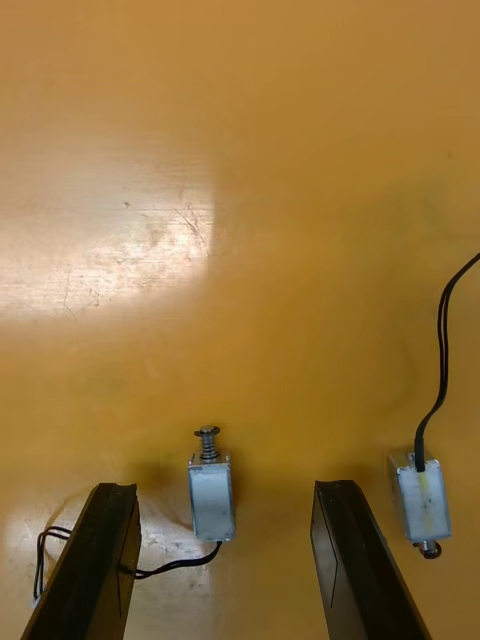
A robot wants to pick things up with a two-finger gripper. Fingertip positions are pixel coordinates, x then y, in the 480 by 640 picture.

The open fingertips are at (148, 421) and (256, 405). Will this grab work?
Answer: No

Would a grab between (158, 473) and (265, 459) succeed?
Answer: Yes

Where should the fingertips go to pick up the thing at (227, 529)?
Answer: [[151, 475], [272, 473]]

